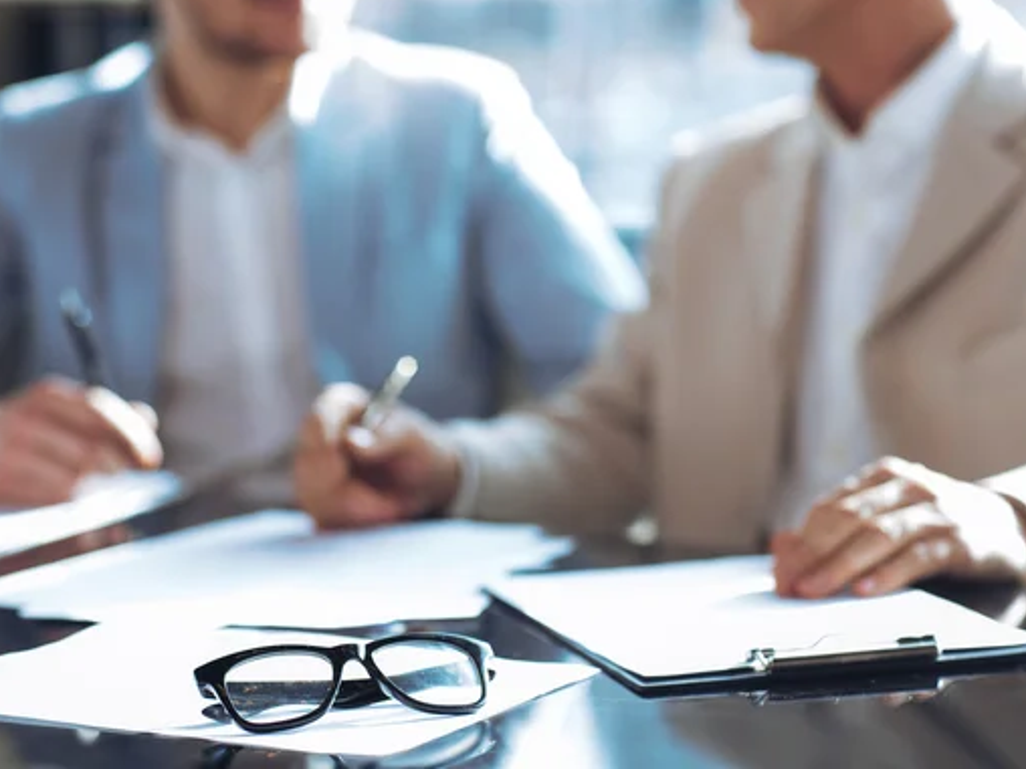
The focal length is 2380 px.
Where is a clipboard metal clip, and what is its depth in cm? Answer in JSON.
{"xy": [847, 656], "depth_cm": 119.7}
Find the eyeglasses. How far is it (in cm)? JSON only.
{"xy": [324, 683], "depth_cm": 114.1}
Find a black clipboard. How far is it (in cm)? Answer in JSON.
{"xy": [806, 661], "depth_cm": 119.2}
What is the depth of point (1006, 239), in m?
1.767
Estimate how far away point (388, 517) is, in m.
1.699
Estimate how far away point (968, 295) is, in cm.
177.0
